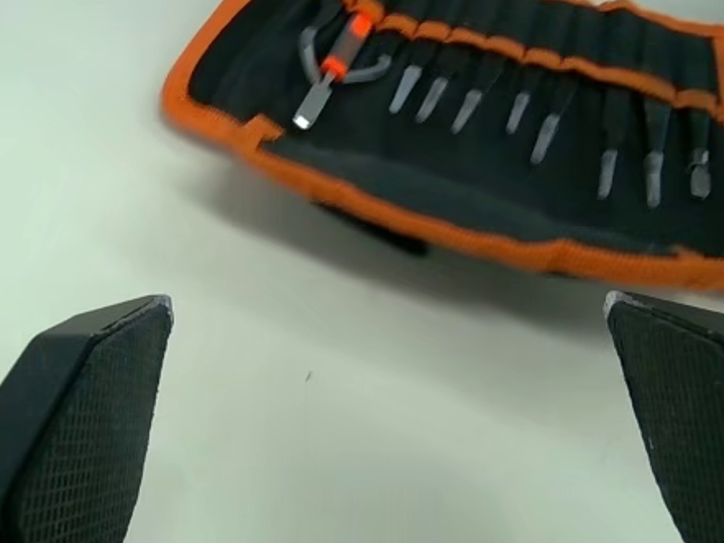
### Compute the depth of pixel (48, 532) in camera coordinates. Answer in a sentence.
Measured from the camera, pixel (48, 532) is 61 mm away.

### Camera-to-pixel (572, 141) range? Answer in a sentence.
Pixel (572, 141) sits 234 mm from the camera.

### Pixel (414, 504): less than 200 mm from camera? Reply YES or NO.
YES

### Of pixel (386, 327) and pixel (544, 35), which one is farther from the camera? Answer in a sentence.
Of the pair pixel (544, 35) and pixel (386, 327), the one farther out is pixel (544, 35).

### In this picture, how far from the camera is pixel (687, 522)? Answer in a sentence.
Pixel (687, 522) is at a depth of 83 mm.

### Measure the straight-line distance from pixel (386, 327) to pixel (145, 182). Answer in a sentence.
A string stretched from pixel (386, 327) to pixel (145, 182) would measure 88 mm.

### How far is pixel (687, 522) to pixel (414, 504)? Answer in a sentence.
The direct distance between pixel (687, 522) and pixel (414, 504) works out to 70 mm.

